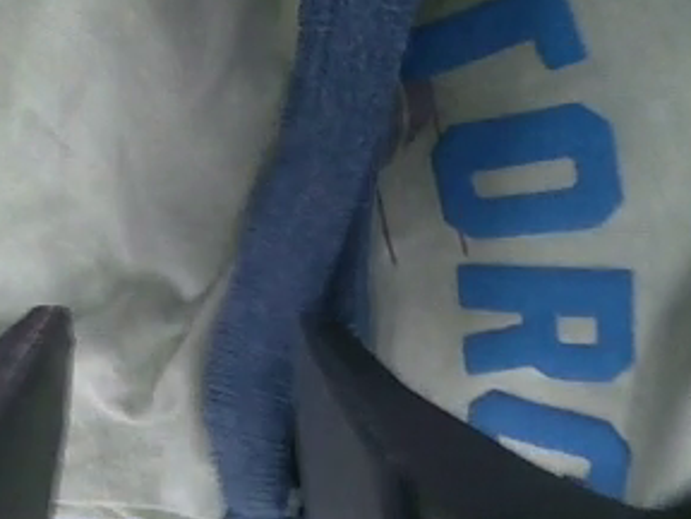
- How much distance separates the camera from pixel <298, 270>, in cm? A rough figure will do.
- around 14 centimetres
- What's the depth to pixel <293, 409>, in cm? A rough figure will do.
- around 16 centimetres
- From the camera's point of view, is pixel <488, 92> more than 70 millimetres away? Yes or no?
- yes
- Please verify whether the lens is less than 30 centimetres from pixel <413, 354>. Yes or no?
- yes
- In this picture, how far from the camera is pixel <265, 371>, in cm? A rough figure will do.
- around 15 centimetres
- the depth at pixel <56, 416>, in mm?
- around 139 millimetres
